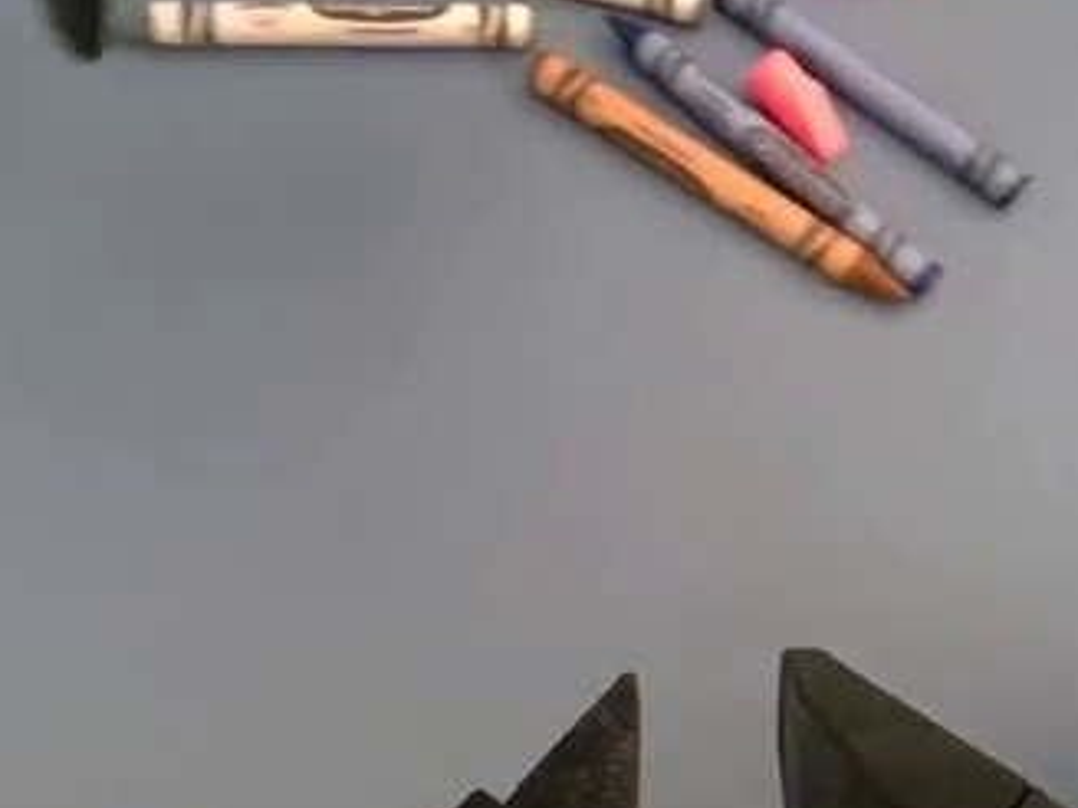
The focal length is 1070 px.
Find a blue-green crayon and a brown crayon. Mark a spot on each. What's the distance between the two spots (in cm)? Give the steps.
Blue-green crayon: at (658, 57), depth ≈ 22.7 cm
Brown crayon: at (570, 90), depth ≈ 22.1 cm
Gap in the image plane ≈ 2.1 cm
Depth gap = 22.7 − 22.1 = 0.6 cm
Straight-line distance = √(gap in the image plane² + depth gap²) = √(2.1² + 0.6²) = 2.2 cm
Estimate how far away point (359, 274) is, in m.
0.21
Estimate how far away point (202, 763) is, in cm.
17.0
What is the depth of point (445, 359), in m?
0.20
